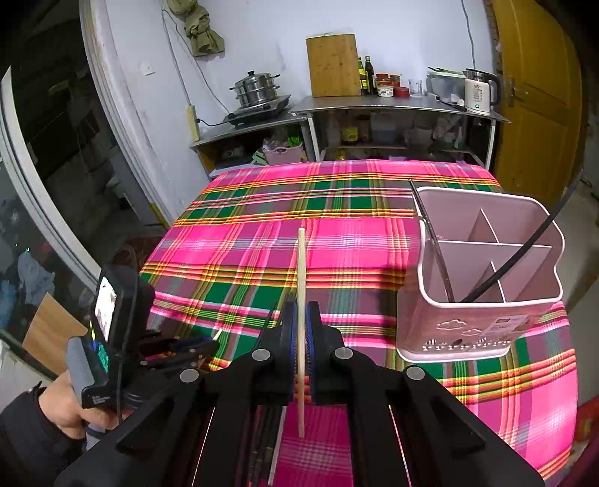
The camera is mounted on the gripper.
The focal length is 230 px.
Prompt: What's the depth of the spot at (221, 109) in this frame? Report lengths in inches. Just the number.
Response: 55.7

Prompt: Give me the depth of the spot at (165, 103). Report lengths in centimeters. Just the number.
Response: 94.0

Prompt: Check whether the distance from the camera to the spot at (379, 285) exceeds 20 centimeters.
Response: Yes

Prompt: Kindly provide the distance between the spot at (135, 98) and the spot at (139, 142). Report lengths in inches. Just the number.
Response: 10.1

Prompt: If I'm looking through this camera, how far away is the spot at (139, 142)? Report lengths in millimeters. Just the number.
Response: 914

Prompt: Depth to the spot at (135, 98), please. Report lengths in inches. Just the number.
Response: 29.8

